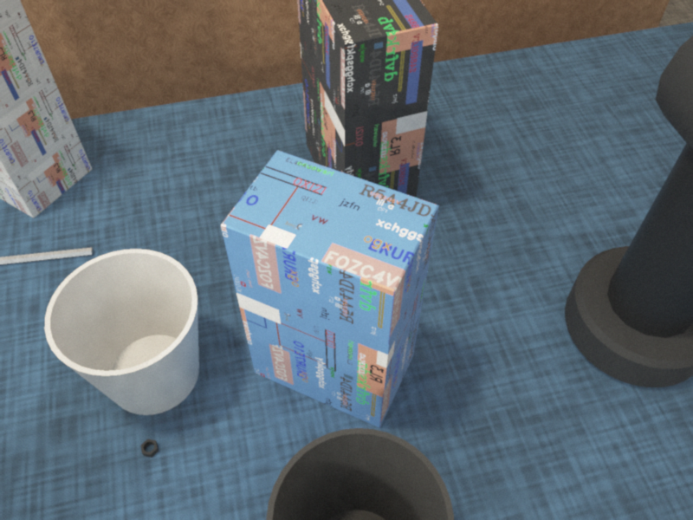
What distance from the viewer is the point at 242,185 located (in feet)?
1.860

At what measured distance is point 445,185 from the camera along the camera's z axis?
0.568 metres

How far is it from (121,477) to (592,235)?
39.0cm

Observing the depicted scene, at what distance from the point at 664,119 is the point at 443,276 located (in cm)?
28.4

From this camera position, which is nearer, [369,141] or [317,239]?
[317,239]

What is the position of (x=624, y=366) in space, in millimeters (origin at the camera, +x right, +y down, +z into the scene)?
(184, 70, 441)

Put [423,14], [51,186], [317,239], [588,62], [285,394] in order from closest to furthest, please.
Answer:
1. [317,239]
2. [423,14]
3. [285,394]
4. [51,186]
5. [588,62]

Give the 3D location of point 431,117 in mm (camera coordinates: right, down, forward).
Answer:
(79, -132, 618)

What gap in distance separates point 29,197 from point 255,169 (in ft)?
0.596

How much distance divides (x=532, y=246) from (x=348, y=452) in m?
0.253

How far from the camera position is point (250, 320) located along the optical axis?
400 millimetres

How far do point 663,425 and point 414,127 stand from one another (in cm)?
26.0

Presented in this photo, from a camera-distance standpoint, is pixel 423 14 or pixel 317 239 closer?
pixel 317 239

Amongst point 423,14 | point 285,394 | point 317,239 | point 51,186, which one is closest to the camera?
point 317,239

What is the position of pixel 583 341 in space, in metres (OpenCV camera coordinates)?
(0.163, 0.056, 0.459)

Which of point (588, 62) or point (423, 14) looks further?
point (588, 62)

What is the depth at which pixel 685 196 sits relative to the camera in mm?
357

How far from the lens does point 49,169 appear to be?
21.08 inches

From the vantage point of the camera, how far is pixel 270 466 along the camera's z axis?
42.3 centimetres

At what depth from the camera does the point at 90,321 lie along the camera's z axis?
0.431 metres

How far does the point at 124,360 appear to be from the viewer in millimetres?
463

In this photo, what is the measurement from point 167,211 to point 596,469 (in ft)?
1.222

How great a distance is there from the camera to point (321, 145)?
0.534 meters
